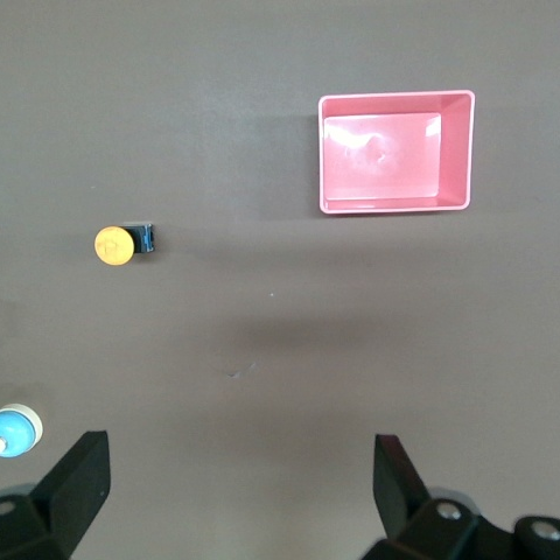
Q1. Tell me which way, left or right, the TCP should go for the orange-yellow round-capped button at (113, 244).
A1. I'm going with left.

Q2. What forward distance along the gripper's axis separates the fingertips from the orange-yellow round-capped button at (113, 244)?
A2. 292 millimetres along the approach axis.

